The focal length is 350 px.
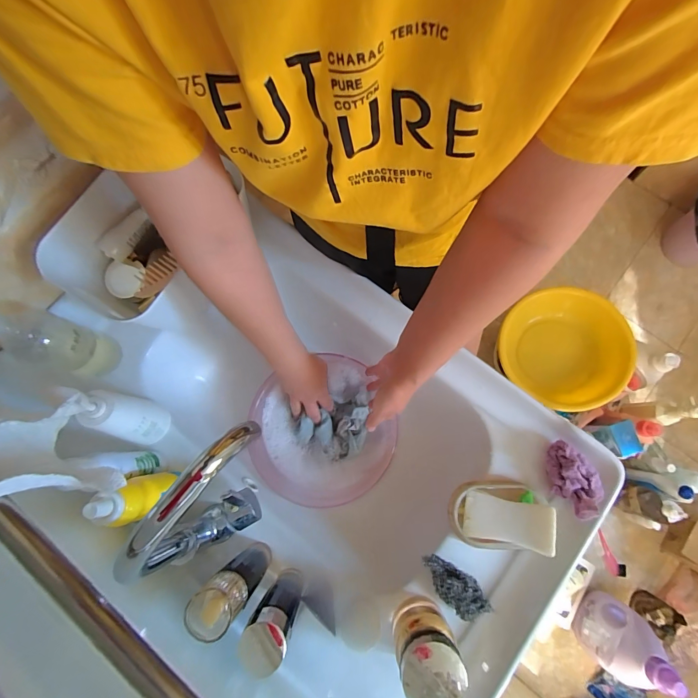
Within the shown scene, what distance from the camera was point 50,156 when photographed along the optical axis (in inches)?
17.59

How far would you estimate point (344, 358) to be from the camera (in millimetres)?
593

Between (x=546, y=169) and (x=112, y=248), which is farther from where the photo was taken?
(x=112, y=248)

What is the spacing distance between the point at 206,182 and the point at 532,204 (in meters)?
0.248

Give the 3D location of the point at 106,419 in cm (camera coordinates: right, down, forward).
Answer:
(-28.0, 8.2, 42.0)

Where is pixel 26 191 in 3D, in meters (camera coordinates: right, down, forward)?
(-0.391, -0.191, 0.448)

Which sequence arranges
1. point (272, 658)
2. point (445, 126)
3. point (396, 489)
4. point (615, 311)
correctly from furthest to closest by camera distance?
point (615, 311)
point (396, 489)
point (272, 658)
point (445, 126)

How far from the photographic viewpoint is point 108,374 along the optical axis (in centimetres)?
55.0

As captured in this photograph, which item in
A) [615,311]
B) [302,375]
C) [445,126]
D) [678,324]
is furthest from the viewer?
[678,324]

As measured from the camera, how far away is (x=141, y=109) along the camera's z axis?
227mm

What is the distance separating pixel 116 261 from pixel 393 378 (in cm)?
45.0

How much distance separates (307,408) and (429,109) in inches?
18.41

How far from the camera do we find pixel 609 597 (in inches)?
39.48

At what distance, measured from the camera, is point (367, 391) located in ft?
1.973

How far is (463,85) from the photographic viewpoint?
0.180 m

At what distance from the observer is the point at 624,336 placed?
99.5 cm

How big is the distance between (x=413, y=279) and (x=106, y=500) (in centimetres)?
45.2

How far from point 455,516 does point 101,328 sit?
0.581m

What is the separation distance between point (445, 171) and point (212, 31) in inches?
5.94

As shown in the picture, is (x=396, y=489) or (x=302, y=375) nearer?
(x=302, y=375)

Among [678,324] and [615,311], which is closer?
[615,311]

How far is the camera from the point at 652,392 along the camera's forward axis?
1195mm

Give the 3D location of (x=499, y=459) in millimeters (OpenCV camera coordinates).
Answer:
(224, 164, 513)
